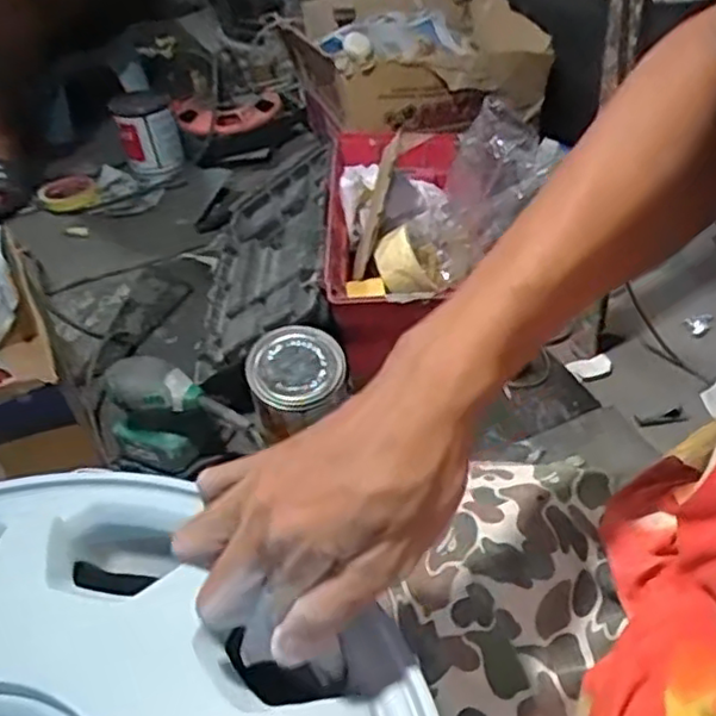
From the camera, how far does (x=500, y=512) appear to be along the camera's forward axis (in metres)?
0.453

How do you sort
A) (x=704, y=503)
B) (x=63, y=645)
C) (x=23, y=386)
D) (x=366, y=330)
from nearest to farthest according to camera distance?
(x=704, y=503)
(x=63, y=645)
(x=23, y=386)
(x=366, y=330)

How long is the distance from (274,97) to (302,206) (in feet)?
1.763

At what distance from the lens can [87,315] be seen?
1.171 m

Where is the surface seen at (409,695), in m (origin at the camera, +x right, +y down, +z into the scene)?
(0.023, 0.152, 0.325)

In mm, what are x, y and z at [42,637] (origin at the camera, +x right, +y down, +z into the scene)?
(-169, 152, 416)

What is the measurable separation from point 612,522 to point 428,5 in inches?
51.33

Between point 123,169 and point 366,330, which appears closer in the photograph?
point 366,330

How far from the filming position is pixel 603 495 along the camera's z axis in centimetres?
46.0

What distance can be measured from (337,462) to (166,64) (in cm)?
172.1

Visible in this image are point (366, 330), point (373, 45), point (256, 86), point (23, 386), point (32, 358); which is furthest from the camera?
point (256, 86)

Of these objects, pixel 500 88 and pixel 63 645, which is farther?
pixel 500 88

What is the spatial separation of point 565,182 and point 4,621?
36.8 centimetres

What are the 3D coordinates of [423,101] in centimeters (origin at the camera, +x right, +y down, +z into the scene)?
(10.6, -39.3, 119.5)

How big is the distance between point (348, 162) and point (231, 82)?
1.752 feet

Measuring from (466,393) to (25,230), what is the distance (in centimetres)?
120.1

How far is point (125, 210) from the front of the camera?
1419 millimetres

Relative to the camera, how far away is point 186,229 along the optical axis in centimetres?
134.6

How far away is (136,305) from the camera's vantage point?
3.841 ft

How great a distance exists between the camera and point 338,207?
1073 mm

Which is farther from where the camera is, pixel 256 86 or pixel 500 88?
pixel 256 86

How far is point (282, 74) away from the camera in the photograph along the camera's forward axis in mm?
1644

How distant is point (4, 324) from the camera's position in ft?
3.591
